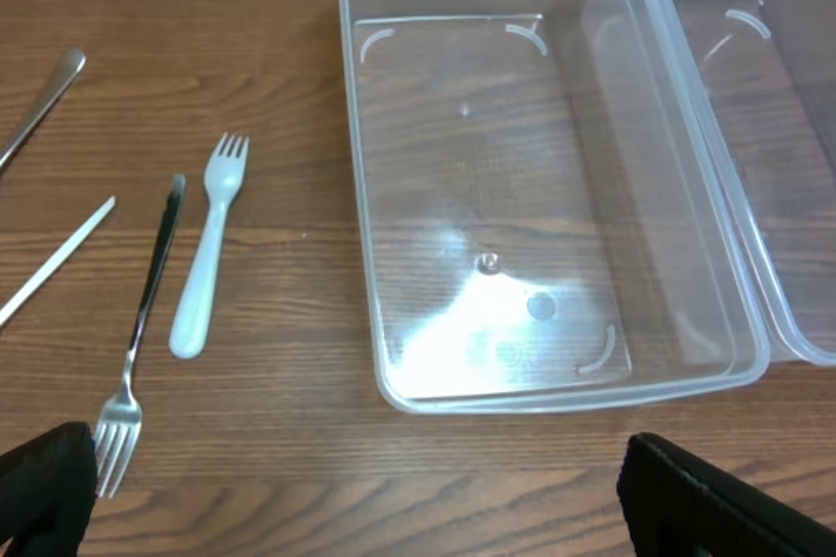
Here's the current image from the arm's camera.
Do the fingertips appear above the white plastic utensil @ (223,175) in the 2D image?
no
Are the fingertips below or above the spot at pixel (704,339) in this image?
below
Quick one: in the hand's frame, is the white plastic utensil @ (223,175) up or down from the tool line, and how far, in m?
0.037 metres down
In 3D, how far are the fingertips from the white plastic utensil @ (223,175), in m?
0.296 metres
